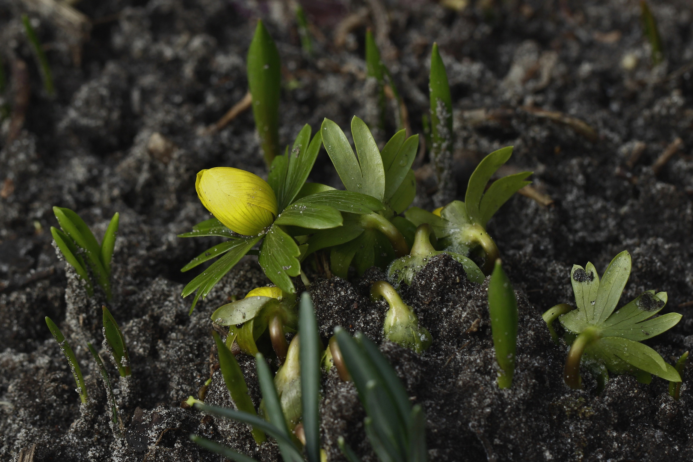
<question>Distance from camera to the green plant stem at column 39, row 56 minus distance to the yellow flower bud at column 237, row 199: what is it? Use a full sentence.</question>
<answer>Compared with the yellow flower bud at column 237, row 199, the green plant stem at column 39, row 56 is farther from the lens by 7.9 centimeters.</answer>
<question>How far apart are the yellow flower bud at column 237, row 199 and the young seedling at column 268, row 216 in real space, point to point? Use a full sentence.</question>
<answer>The yellow flower bud at column 237, row 199 and the young seedling at column 268, row 216 are 0.9 centimeters apart.</answer>
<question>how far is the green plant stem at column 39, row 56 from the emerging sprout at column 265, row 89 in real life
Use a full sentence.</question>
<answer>The straight-line distance between the emerging sprout at column 265, row 89 and the green plant stem at column 39, row 56 is 8.4 centimeters.</answer>
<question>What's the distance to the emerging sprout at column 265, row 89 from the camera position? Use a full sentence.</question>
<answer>The emerging sprout at column 265, row 89 sits 20.5 centimeters from the camera.</answer>
